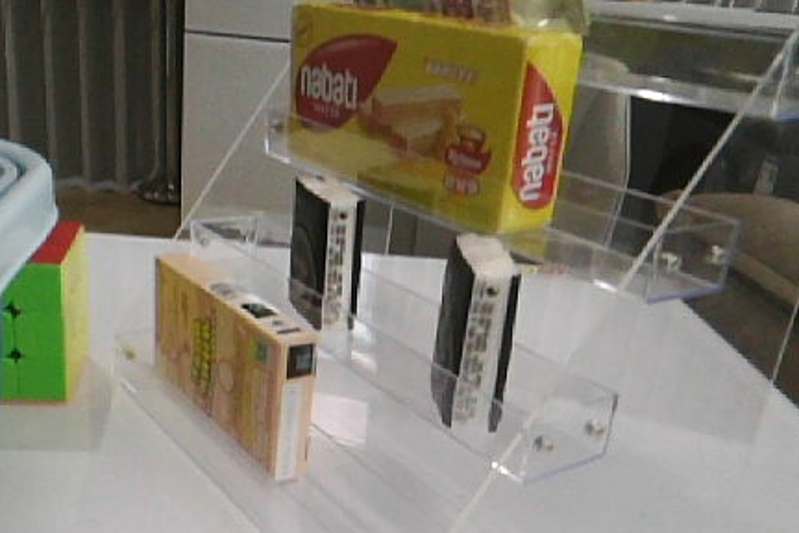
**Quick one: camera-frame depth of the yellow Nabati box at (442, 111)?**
Around 0.463 meters.

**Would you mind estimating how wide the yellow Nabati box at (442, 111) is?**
I'd put it at 0.095 meters.

